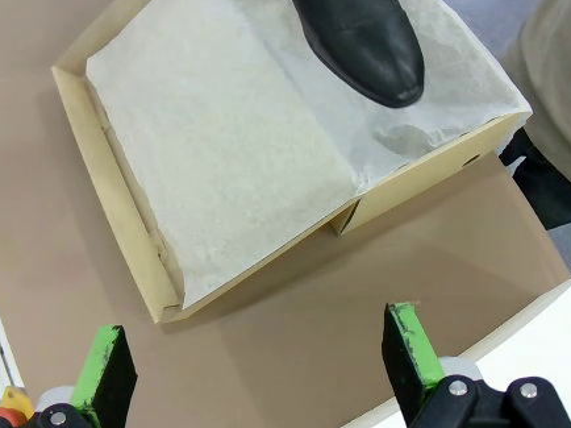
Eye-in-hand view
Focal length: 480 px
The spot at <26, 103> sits 749 millimeters from the camera.
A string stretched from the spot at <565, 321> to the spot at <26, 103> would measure 849 millimeters.
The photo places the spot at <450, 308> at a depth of 554 millimeters.
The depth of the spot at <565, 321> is 361 millimeters.
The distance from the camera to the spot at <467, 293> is 558 millimeters.
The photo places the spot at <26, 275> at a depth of 626 millimeters.
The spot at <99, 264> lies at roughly 624 millimeters from the camera.
